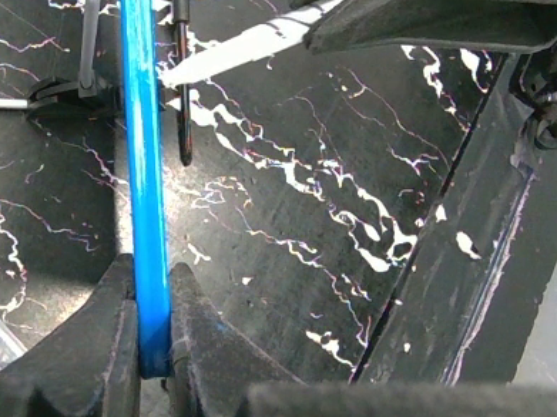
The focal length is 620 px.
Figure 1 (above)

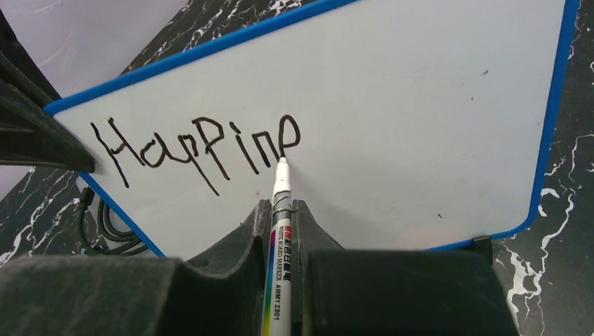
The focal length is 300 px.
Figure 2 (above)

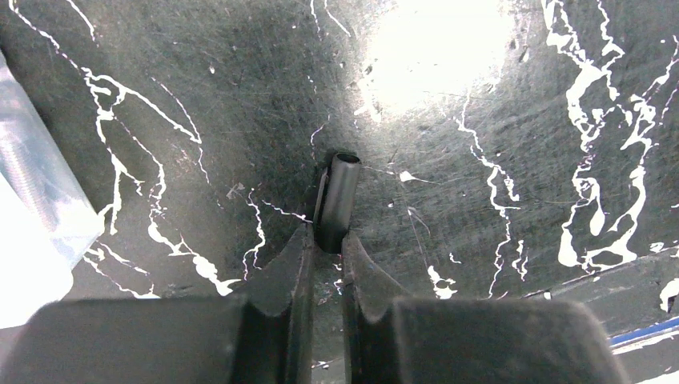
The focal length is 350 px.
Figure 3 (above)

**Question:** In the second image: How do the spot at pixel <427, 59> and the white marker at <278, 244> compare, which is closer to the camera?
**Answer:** The white marker at <278, 244>

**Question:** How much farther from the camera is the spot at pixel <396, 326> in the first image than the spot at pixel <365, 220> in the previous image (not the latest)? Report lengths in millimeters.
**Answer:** 212 mm

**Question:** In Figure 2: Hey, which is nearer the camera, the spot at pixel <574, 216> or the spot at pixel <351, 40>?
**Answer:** The spot at pixel <351, 40>

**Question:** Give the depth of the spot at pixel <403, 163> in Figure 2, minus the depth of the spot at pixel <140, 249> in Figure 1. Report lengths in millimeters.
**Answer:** 80 mm

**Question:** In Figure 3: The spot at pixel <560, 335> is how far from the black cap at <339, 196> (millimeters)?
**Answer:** 104 mm

